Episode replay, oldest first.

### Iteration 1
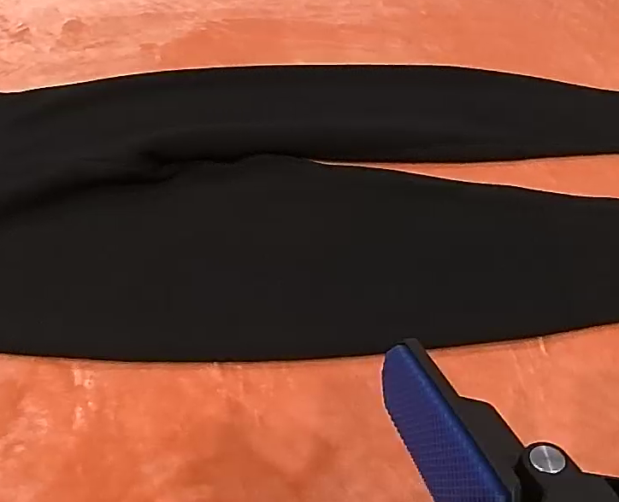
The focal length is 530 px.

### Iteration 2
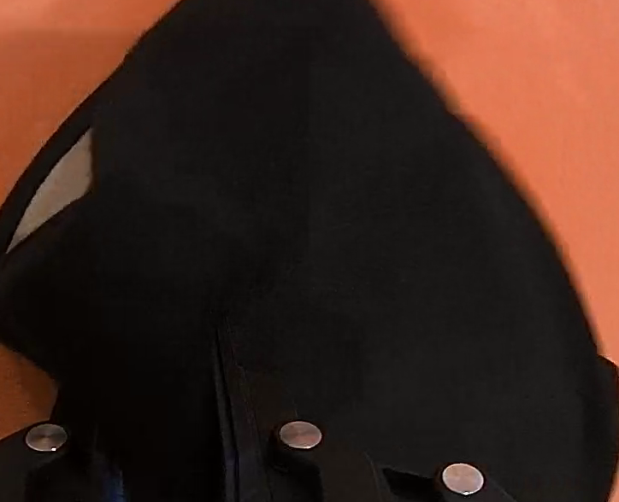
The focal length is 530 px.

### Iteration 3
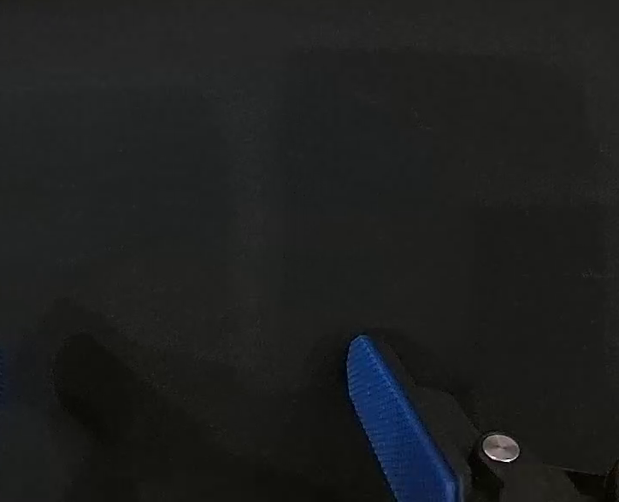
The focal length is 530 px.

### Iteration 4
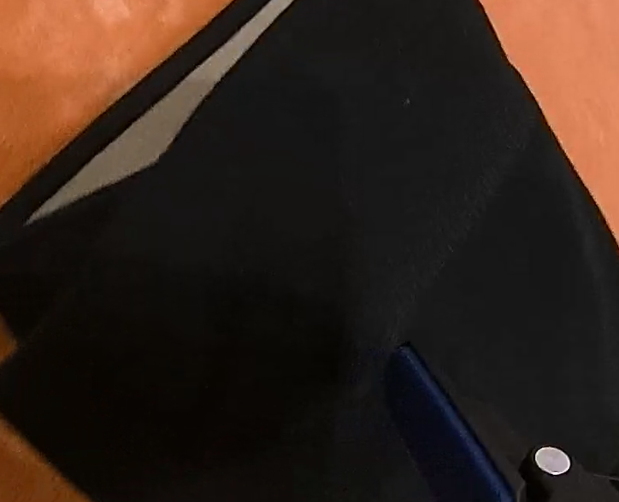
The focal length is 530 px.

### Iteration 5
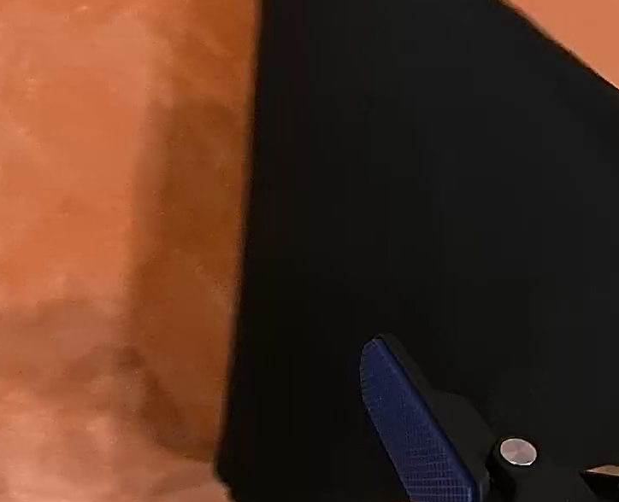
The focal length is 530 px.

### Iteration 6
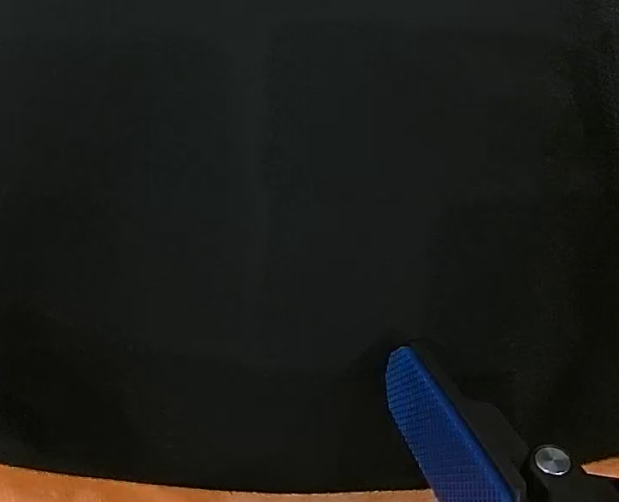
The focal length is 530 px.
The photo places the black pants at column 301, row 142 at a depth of 5.5 in.
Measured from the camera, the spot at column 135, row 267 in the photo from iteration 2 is 4.6 in away.
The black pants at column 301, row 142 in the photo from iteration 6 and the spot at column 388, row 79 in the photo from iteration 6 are 1.3 in apart.
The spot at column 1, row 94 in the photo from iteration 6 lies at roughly 5.1 in from the camera.
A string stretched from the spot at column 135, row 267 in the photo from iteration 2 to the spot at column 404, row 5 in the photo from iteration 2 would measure 6.2 in.
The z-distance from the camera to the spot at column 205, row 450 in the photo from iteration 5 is 7.1 in.
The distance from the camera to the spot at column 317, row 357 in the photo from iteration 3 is 5.4 in.
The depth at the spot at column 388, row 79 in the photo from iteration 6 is 5.7 in.
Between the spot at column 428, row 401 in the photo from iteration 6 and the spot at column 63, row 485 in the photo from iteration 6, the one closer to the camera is the spot at column 428, row 401 in the photo from iteration 6.
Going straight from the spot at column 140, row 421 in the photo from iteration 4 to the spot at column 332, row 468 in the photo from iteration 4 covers 2.1 in.
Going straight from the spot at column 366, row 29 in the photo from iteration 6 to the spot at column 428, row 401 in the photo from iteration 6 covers 4.0 in.
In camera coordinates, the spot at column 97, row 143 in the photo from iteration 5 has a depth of 7.2 in.
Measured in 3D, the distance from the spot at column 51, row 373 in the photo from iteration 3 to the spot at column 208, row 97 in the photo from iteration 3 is 3.6 in.
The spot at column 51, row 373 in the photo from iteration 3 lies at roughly 5.2 in from the camera.
